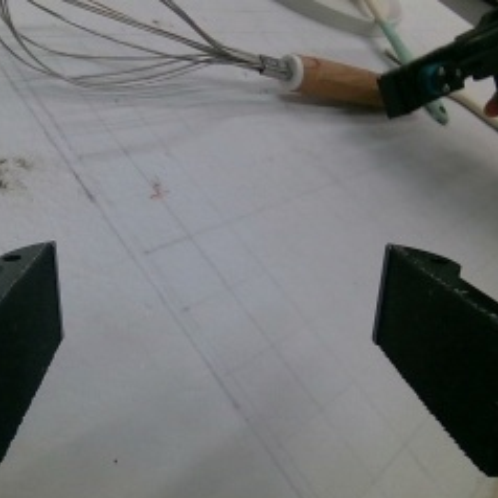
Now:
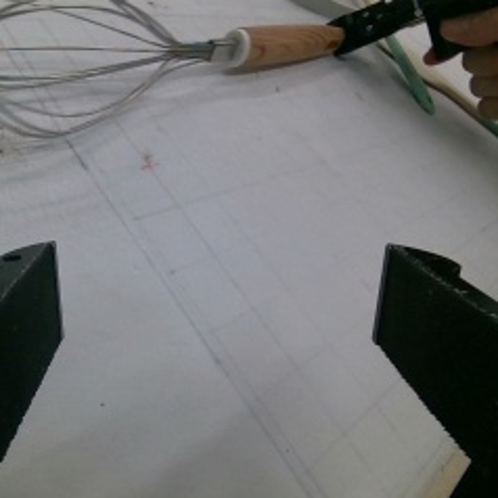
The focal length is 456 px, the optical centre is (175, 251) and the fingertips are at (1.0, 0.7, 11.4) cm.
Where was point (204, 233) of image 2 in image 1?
[217, 264]
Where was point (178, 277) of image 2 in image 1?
[192, 314]
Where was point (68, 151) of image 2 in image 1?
[73, 182]
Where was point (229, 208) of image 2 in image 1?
[243, 236]
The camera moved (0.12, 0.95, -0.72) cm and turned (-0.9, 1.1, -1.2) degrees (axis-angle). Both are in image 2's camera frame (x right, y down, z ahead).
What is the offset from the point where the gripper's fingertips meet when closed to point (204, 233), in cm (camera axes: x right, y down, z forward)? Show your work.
Match in image 1: (217, 264)
Lens distortion: small
Corrected for the turn = (217, 264) rotated by (0.9, -1.1, 1.2) degrees = (208, 258)
Disparity in y = 258 − 233 = 25 px
Pixels from centre = 258 − 251 = 7 px
Depth = (focal length × move down − pixels from centre × move ahead) / disparity = (456 × 0.95 − 7 × (-0.72)) / 25 = (433.2 − (-5.04)) / 25 = 438.24 / 25 = 17.5 cm
Right of the camera = (x − centre x) × depth / focal length = (204 − 175) × 17.5 / 456 = 1.1 cm
Down from the camera = (y − centre y) × depth / focal length = (233 − 251) × 17.5 / 456 = -0.7 cm
Offset = (right, down, depth) − fingertips = (1.1, -0.7, 17.5) − (1.0, 0.7, 11.4) = (0.1, -1.4, 6.1) cm
Would closing now pinch that exact spot? no
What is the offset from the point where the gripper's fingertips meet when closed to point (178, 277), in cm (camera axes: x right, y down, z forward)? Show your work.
Match in image 1: (192, 314)
Lens distortion: small
Corrected for the turn = (192, 314) rotated by (0.9, -1.1, 1.2) degrees = (182, 307)
Disparity in y = 307 − 277 = 30 px
Pixels from centre = 307 − 251 = 56 px
Depth = (focal length × move down − pixels from centre × move ahead) / disparity = (456 × 0.95 − 56 × (-0.72)) / 30 = (433.2 − (-40.32)) / 30 = 473.52 / 30 = 15.8 cm
Right of the camera = (x − centre x) × depth / focal length = (178 − 175) × 15.8 / 456 = 0.1 cm
Down from the camera = (y − centre y) × depth / focal length = (277 − 251) × 15.8 / 456 = 0.9 cm
Offset = (right, down, depth) − fingertips = (0.1, 0.9, 15.8) − (1.0, 0.7, 11.4) = (-0.9, 0.2, 4.4) cm
Would closing now pinch that exact spot? no
